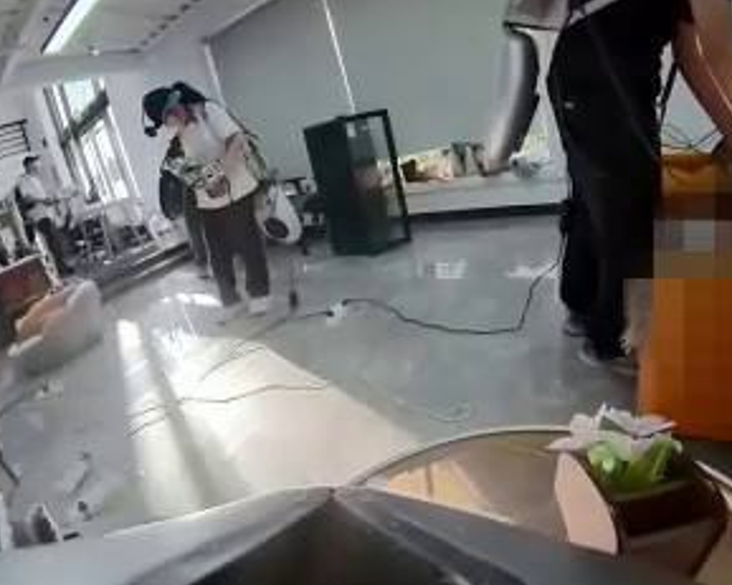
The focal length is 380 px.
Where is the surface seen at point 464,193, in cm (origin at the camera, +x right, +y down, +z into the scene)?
(85.8, -85.7, 323.7)

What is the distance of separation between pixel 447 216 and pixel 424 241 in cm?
58.4

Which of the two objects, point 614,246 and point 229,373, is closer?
point 614,246

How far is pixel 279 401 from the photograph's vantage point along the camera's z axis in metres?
1.451

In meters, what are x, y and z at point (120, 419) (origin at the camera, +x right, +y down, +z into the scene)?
(-1.136, 0.585, 1.521)

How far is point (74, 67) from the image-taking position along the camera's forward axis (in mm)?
3401

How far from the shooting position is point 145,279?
13.397 ft

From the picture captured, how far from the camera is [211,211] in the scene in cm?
215.9

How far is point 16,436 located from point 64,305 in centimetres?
112.8

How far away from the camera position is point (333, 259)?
3.037 m

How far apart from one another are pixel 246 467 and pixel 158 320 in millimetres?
1973

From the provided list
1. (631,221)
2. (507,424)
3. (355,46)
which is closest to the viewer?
(631,221)

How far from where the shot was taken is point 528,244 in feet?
8.116

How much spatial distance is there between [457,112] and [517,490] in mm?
3190

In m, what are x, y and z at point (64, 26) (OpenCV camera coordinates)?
(-2.387, -2.191, 2.218)

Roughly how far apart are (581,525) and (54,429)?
220.7cm

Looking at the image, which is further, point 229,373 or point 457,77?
point 457,77

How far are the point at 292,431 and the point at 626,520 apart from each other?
3.763ft

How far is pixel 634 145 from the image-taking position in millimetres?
848

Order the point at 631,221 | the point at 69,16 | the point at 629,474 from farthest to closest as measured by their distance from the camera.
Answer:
the point at 69,16 → the point at 631,221 → the point at 629,474

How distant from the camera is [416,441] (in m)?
1.110

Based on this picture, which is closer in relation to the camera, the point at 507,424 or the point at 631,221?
the point at 631,221

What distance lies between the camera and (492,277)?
210.5 cm
